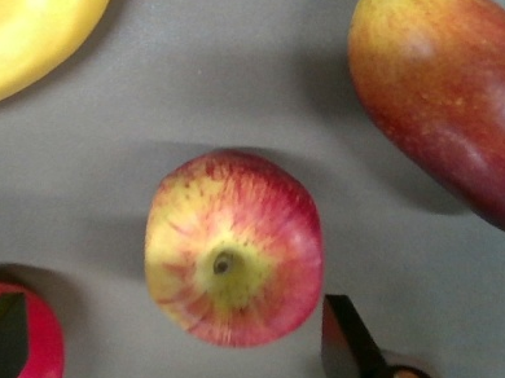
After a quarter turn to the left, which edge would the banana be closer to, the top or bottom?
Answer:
Bottom.
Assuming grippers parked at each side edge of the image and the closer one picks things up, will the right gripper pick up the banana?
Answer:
No.
